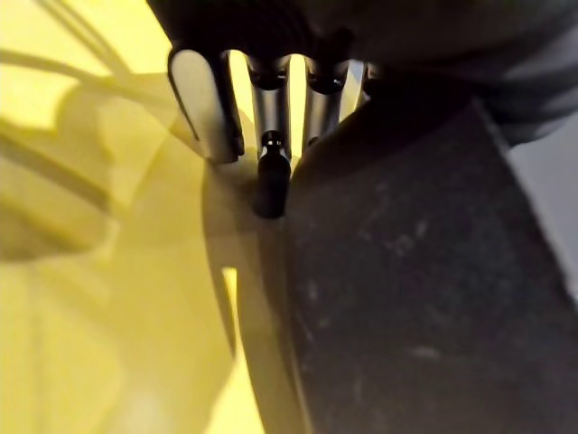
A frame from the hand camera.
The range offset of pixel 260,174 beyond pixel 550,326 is 3.0 in.
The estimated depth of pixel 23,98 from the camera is 4.4 in.
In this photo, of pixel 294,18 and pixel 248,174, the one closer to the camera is pixel 294,18.
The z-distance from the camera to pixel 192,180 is 4.9 in.
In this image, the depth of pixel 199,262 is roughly 5.5 in.
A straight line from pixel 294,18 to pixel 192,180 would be 3.1 in long.
